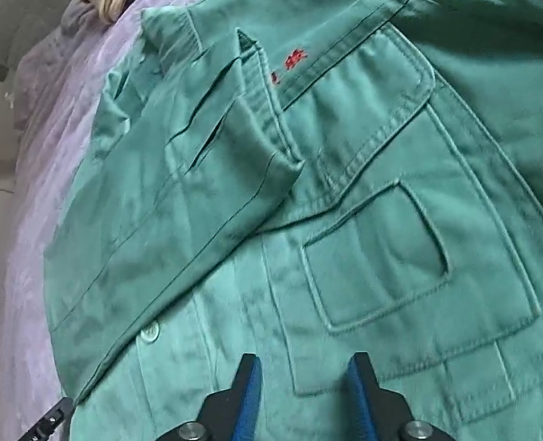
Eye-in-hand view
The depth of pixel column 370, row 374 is 4 inches.
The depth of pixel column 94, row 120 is 13 inches.
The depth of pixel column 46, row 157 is 24 inches.
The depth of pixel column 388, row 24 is 6 inches.
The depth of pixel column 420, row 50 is 5 inches.
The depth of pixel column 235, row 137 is 7 inches.
